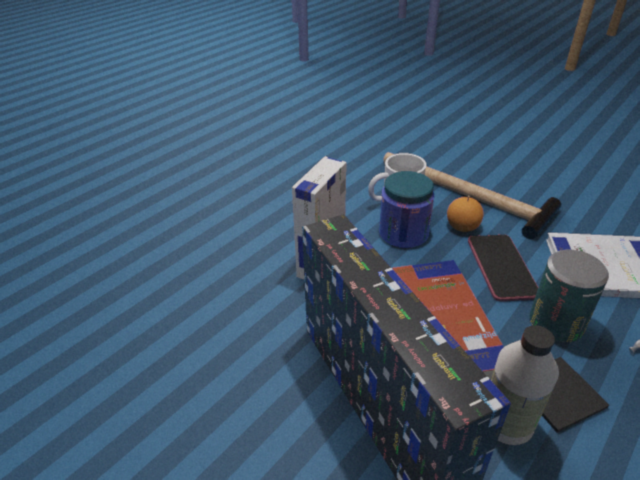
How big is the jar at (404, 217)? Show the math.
Actual size ≈ 12.6 cm
Edges: (401, 247), (411, 171)
Apparent size = √((411 − 401)² + (247 − 171)²) = 77 px
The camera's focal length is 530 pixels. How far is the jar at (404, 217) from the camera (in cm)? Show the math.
Distance from the camera = focal length × actual size ÷ apparent size = 530 × 12.6 ÷ 77 = 86.7 cm
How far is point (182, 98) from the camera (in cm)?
136.5
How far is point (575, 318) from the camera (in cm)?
68.6
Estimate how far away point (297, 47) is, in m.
1.657
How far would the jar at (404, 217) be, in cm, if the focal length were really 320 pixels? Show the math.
Distance from the camera = focal length × actual size ÷ apparent size = 320 × 12.6 ÷ 77 = 52.4 cm
